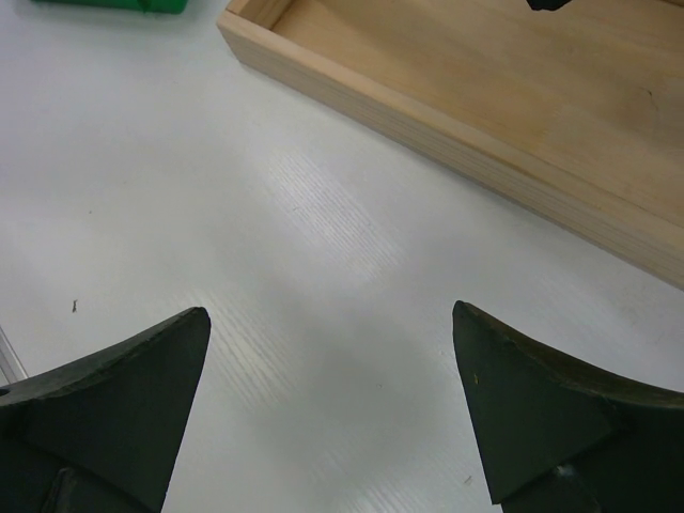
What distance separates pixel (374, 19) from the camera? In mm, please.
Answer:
About 401 millimetres
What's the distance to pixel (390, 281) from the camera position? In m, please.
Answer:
About 0.346 metres
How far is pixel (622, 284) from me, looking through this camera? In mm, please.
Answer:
About 315 millimetres
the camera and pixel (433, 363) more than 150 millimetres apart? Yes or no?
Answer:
Yes
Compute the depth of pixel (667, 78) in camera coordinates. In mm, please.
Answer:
About 337 millimetres
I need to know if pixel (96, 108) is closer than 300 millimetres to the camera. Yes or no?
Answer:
No
